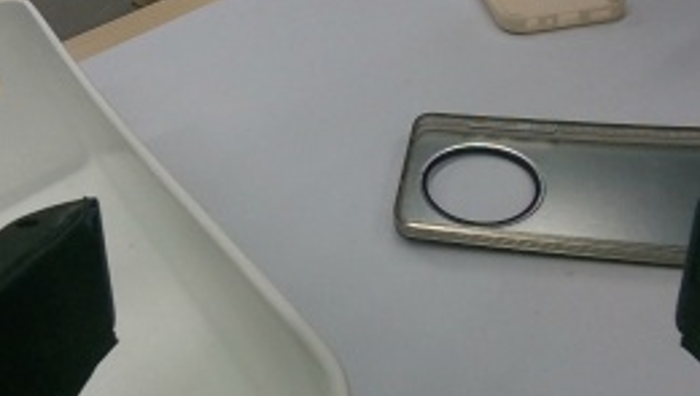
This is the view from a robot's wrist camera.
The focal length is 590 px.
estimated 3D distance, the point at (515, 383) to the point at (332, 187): 127 mm
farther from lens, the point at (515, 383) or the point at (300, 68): The point at (300, 68)
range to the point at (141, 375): 221 mm
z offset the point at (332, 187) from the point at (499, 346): 74 mm
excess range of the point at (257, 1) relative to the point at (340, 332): 235 mm
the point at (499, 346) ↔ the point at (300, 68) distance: 228 mm
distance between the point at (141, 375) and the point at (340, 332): 76 mm
